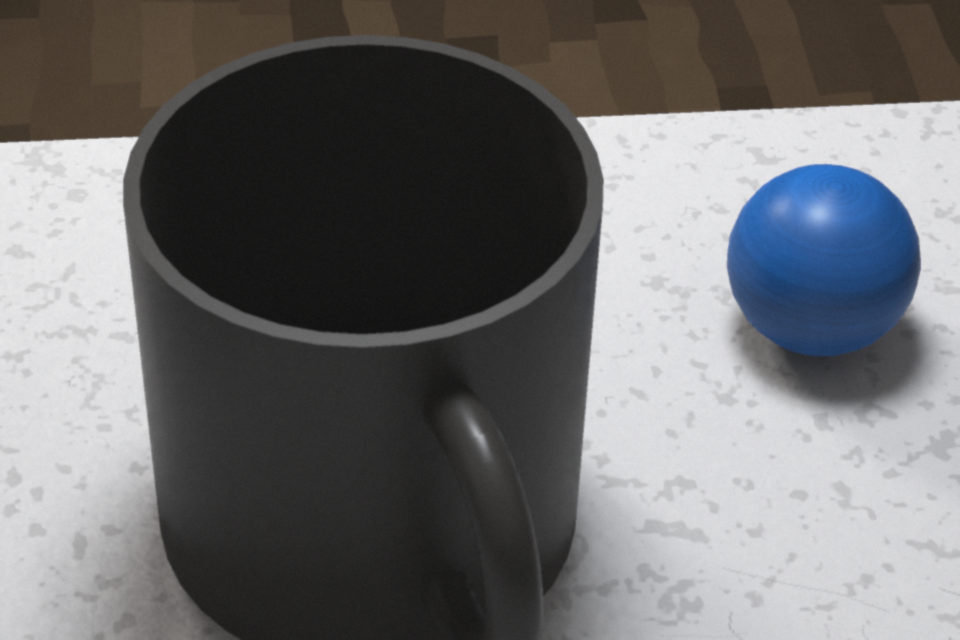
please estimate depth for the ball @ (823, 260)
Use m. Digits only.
0.467

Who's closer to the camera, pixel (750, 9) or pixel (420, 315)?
pixel (420, 315)

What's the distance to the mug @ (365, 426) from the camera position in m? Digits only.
0.381

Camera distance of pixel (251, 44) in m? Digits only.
2.005

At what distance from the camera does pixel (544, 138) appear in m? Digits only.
0.422

